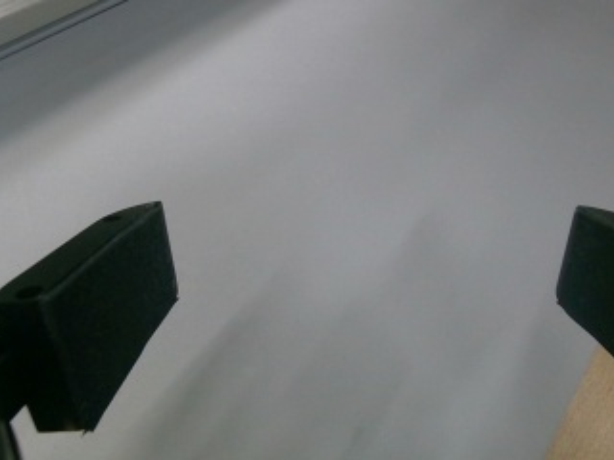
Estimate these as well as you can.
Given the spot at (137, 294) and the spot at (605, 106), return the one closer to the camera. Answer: the spot at (137, 294)
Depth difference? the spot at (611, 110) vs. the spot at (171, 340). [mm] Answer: 56 mm
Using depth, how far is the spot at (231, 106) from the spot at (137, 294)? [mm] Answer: 115 mm
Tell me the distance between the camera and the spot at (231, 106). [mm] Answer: 178 mm
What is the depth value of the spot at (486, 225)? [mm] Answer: 152 mm
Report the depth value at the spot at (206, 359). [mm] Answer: 126 mm
